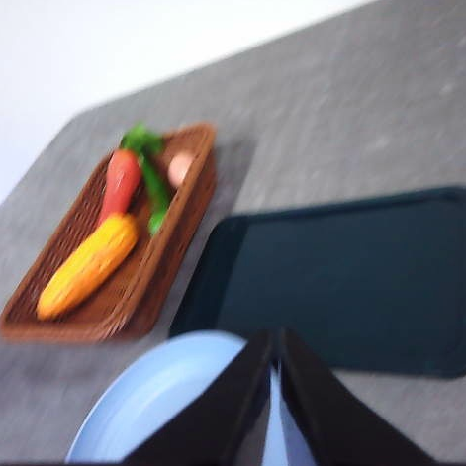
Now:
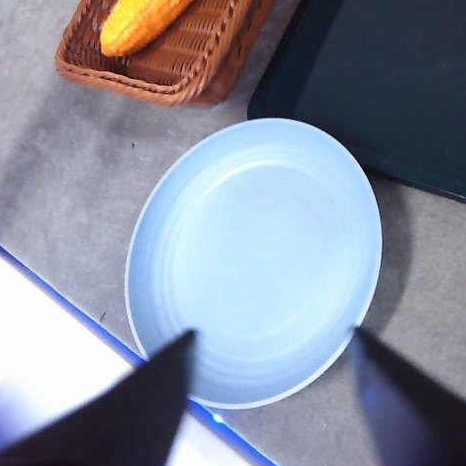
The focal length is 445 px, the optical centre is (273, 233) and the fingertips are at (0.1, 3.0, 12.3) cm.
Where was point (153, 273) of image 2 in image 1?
out of view
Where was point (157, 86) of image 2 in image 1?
[86, 328]
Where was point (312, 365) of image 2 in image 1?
out of view
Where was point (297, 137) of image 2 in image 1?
[212, 348]
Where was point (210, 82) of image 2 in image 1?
[131, 318]
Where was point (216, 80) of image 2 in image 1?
[137, 317]
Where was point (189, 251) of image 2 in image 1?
out of view
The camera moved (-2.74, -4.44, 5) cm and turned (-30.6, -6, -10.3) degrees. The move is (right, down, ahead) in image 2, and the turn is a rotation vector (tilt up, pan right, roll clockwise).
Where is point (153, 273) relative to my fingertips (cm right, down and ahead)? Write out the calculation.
Same point in image 1: out of view, so can't triangulate
Depth ≈ 34.5 cm
Right of the camera = (x − centre x) × depth / focal length = (153 − 273) × 34.5 / 445 = -9.3 cm
Down from the camera = (y − centre y) × depth / focal length = (273 − 233) × 34.5 / 445 = 3.1 cm
Offset = (right, down, depth) − fingertips = (-9.3, 3.1, 34.5) − (0.1, 3.0, 12.3) = (-9.4, 0.1, 22.2) cm
Between the fingers? no
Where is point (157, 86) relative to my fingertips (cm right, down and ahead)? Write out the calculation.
Same point in image 1: (86, 328)
Lens distortion: small
With the camera's turn undone = (86, 328) rotated by (30.6, 6, 10.3) degrees = (140, 53)
Parallax in y = 53 − 86 = -33 px
Pixels from centre = 53 − 233 = -180 px
Depth = (focal length × move down − pixels from centre × move ahead) / parallax = (445 × (-4.44) − (-180) × 5) / (-33) = (-1975.8 − (-900)) / (-33) = -1075.8 / (-33) = 32.6 cm
Right of the camera ≈ -8.4 cm
Down from the camera ≈ -10.7 cm
Offset = (right, down, depth) − fingertips = (-8.4, -10.7, 32.6) − (0.1, 3.0, 12.3) = (-8.5, -13.7, 20.3) cm
Between the fingers? no
